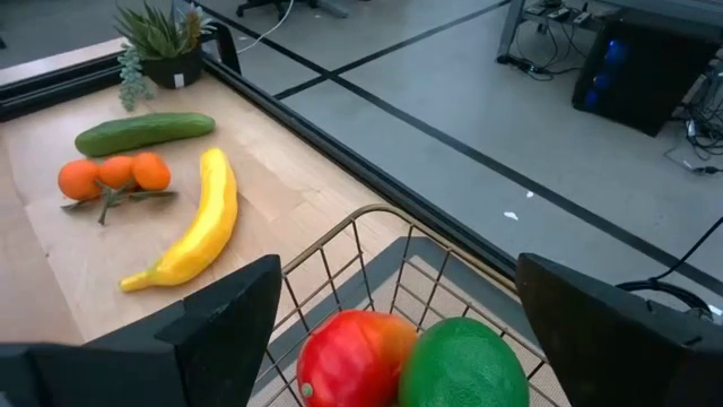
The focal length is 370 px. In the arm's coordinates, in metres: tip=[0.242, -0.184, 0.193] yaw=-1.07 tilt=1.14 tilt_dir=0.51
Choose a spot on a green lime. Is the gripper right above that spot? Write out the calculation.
Green lime: at (463, 372)
Going straight down, the gripper lands at: (385, 397)
Error right in the image ≈ 0.037 m
Error up in the image ≈ 0.001 m
Image right, in the arm's axes = (cos(yaw), sin(yaw)) = (cos(-1.07), sin(-1.07)) = (0.480, -0.877)
Image up, in the arm's axes = (-sin(yaw), cos(yaw)) = (0.877, 0.480)
Move = error right · image right + error up · image up = 0.037 · (0.480, -0.877) + 0.001 · (0.877, 0.480) = (0.019, -0.032) m
Goal = tip + move = (0.242, -0.184) + (0.019, -0.032) = (0.261, -0.216) m
Distance to move = √(0.019² + (-0.032)²) = 0.037 m
Lined up (within 0.02 m)? 0.037 ≥ 0.02, so no
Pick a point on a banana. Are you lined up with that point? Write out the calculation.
Banana: at (192, 254)
Going straight down, the gripper lands at: (385, 397)
Error right in the image ≈ -0.168 m
Error up in the image ≈ 0.134 m
Image right, in the arm's axes = (cos(yaw), sin(yaw)) = (cos(-1.07), sin(-1.07)) = (0.480, -0.877)
Image up, in the arm's axes = (-sin(yaw), cos(yaw)) = (0.877, 0.480)
Move = error right · image right + error up · image up = -0.168 · (0.480, -0.877) + 0.134 · (0.877, 0.480) = (0.037, 0.212) m
Goal = tip + move = (0.242, -0.184) + (0.037, 0.212) = (0.279, 0.028) m
Distance to move = √(0.037² + 0.212²) = 0.215 m
Lined up (within 0.02 m)? 0.215 ≥ 0.02, so no
